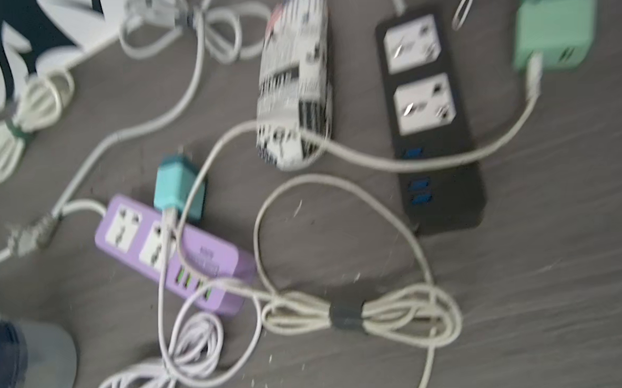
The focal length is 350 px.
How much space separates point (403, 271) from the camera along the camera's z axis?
9.83 inches

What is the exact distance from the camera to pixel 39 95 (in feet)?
1.538

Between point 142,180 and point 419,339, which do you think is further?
point 142,180

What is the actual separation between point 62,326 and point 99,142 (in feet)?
0.682

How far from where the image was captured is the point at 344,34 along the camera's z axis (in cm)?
34.4

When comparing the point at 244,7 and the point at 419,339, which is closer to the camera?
the point at 419,339

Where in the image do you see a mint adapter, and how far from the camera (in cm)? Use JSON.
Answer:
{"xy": [558, 27], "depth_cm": 24.6}

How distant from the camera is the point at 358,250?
0.266 m

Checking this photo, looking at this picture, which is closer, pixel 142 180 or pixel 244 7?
pixel 142 180

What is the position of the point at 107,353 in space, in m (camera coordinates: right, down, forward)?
(-0.194, 0.142, 0.317)

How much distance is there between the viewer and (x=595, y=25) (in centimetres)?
26.5

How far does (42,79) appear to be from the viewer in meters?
0.466

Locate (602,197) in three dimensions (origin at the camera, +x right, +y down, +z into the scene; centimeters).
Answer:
(17.6, 0.3, 22.6)

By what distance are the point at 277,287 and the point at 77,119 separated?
38.3 cm

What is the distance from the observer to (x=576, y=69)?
0.259 meters

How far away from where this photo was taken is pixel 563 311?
0.211 m

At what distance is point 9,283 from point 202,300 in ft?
1.035

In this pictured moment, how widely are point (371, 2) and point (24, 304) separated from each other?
48.1 centimetres

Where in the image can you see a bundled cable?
(349,315)
